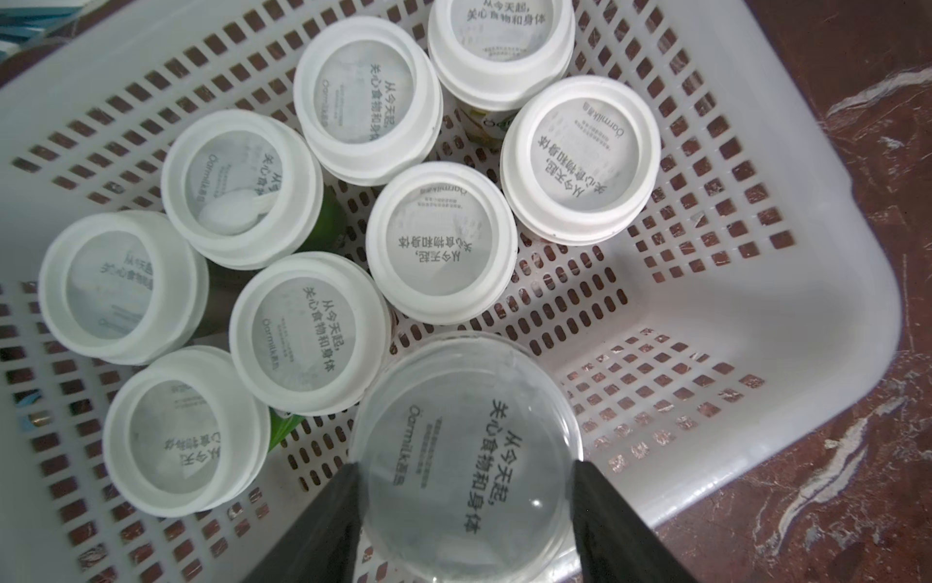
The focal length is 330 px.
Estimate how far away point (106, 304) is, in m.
0.162
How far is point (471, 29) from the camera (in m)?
0.154
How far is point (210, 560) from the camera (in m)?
0.175
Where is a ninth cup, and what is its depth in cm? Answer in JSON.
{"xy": [469, 428], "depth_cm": 9.5}
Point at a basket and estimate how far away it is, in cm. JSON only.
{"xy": [756, 302], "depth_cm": 15.2}
